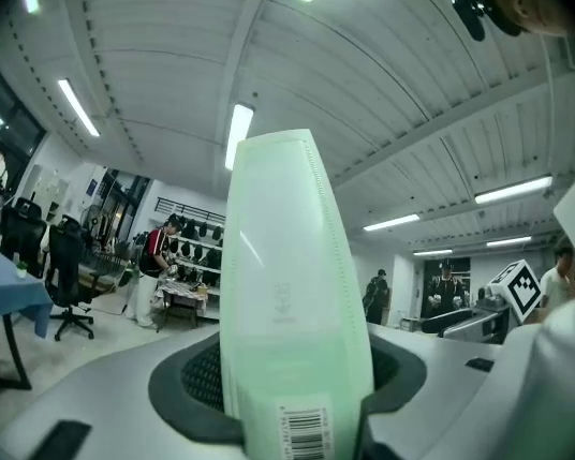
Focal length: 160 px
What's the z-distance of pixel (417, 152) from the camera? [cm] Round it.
173 cm.

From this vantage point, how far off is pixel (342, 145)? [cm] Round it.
202 cm.

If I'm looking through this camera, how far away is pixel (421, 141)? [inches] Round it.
54 in.

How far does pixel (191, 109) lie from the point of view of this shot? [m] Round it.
1.74 m.

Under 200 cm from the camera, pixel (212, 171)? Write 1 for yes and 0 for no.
0

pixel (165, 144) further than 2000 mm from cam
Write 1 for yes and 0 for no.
1

